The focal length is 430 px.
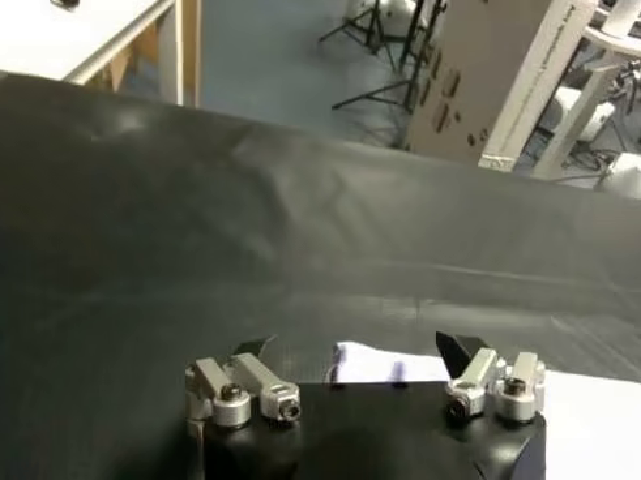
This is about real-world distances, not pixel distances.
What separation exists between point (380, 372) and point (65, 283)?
0.181 meters

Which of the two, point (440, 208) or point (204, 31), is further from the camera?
point (204, 31)

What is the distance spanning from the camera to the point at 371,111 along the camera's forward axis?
2280 millimetres

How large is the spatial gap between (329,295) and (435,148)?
1.383 meters

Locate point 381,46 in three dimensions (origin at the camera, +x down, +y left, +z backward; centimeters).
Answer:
(-141.5, -45.1, -310.8)

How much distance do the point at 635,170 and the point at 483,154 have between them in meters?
1.098

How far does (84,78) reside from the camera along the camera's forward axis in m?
0.507

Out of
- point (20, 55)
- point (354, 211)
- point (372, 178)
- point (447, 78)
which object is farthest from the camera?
point (447, 78)

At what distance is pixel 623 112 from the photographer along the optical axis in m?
3.132

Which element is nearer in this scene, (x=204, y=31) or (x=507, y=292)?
(x=507, y=292)

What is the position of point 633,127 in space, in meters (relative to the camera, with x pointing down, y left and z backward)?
(-0.817, -2.269, -2.965)

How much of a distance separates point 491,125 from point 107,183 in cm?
108.1

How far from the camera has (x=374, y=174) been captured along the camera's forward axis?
0.382 meters

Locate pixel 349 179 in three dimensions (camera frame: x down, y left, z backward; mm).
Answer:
(-52, -25, -368)

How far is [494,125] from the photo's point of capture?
1135mm

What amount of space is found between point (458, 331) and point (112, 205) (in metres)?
0.243

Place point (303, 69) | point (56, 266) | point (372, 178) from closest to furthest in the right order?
point (56, 266), point (372, 178), point (303, 69)

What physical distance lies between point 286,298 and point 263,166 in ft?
0.450

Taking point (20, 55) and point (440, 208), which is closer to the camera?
point (440, 208)

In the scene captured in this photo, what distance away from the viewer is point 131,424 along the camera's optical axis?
196 millimetres

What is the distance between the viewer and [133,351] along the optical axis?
0.728ft

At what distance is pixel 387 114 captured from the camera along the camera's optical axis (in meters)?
2.300

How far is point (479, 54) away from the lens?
1254 mm
